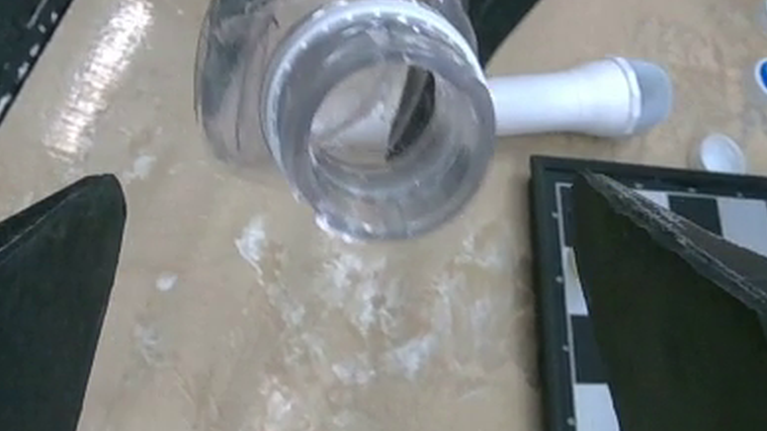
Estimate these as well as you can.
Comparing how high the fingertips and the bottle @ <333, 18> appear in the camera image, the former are lower.
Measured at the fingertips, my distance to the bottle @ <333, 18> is 5.4 cm.
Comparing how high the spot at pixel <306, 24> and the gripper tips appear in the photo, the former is higher.
